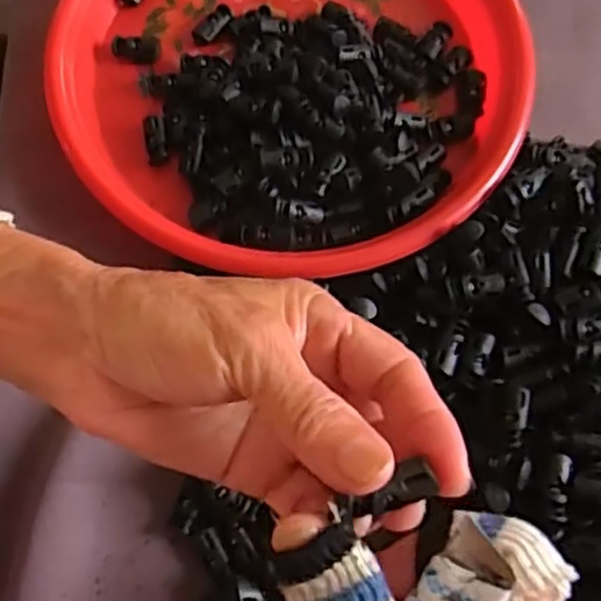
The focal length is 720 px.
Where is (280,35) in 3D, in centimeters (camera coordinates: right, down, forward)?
(-1.3, -15.2, 40.1)

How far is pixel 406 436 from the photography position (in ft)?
0.707

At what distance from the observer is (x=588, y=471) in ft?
1.064

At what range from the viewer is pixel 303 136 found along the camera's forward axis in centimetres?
37.0

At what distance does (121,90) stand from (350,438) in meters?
0.279

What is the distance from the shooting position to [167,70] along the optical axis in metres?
0.402

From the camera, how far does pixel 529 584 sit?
20.4 cm

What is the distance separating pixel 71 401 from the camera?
0.229m

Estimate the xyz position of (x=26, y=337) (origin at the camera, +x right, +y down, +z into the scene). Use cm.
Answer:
(-9.1, 1.1, 23.3)

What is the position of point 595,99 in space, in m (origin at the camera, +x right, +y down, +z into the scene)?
(0.165, -0.116, 0.416)

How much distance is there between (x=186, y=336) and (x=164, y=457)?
0.051 metres

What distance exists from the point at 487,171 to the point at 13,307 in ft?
0.793

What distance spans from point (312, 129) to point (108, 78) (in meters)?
0.128

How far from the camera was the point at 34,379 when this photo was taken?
23.4 centimetres

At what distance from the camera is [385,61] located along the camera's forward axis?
40.0 centimetres

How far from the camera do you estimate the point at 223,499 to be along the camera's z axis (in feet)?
1.064
